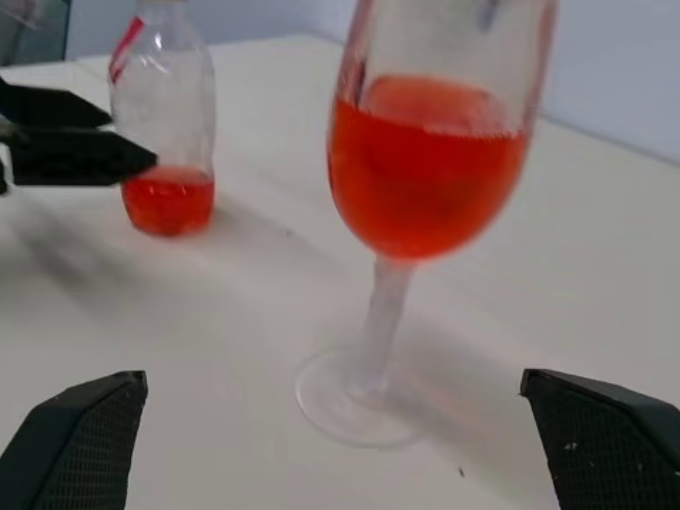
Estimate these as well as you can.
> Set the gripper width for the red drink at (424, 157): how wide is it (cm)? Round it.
6 cm
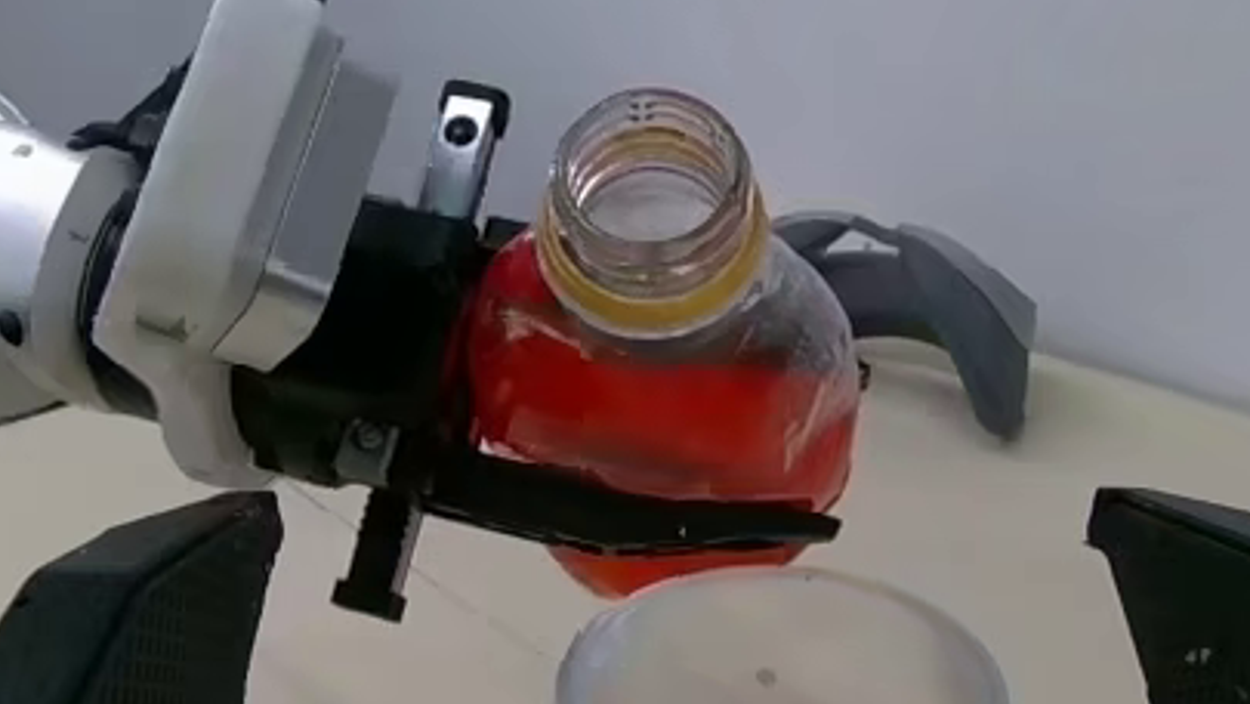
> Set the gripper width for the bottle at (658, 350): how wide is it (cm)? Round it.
6 cm
